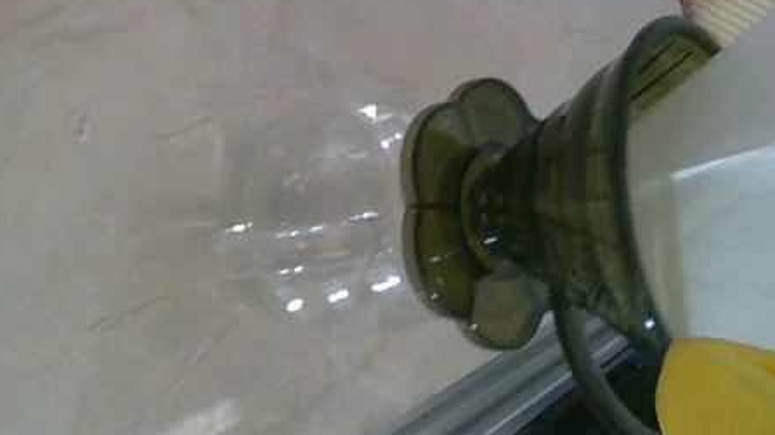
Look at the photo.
Q: I need to center on the olive-green dripper at column 517, row 219. Shift left or right?
A: Right
Q: How far is the olive-green dripper at column 517, row 219 in front of your fingers, counting only the gripper's forward direction?
A: Roughly 10.9 cm
